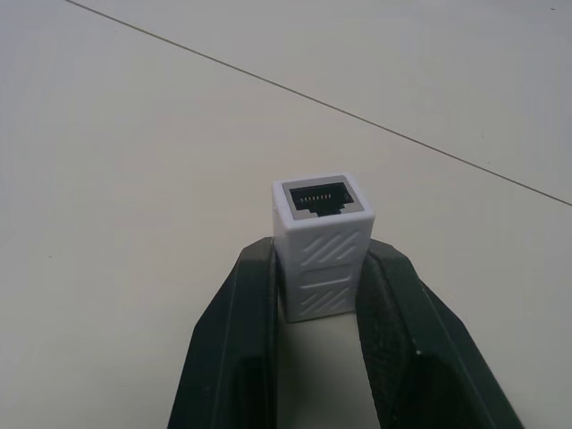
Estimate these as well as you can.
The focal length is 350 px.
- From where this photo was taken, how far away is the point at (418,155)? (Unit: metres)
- 0.143 m
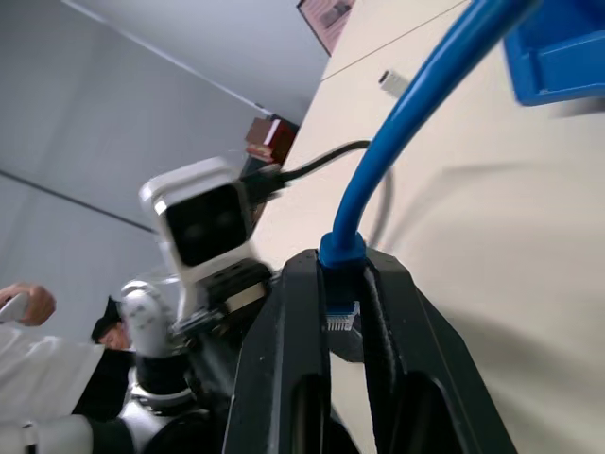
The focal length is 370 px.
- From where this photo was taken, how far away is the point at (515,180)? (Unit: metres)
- 0.221 m
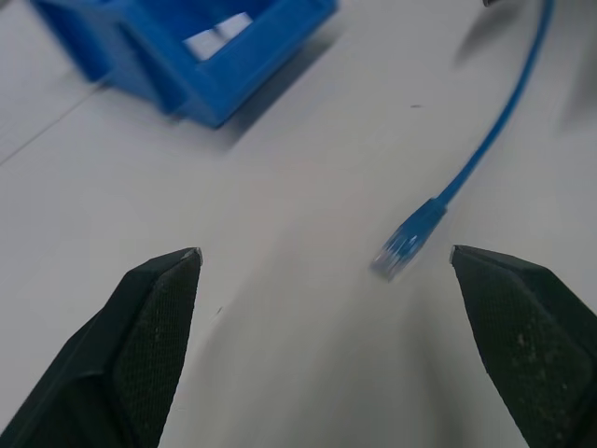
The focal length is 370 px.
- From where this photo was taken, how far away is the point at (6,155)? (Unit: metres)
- 0.253 m
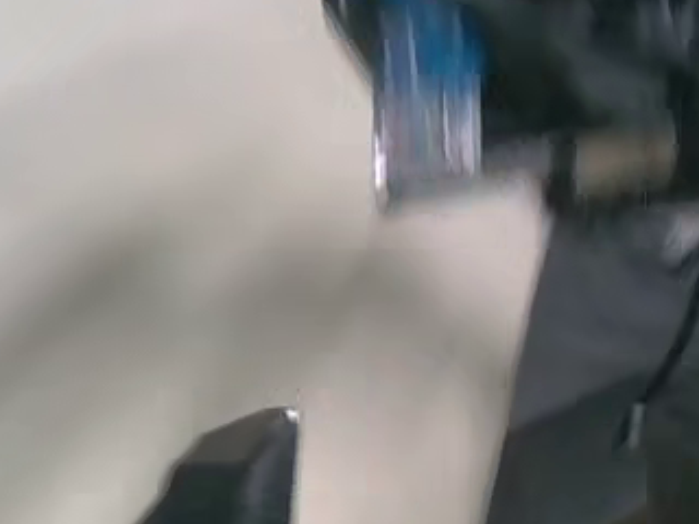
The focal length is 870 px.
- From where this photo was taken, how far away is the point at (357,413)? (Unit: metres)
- 0.281 m
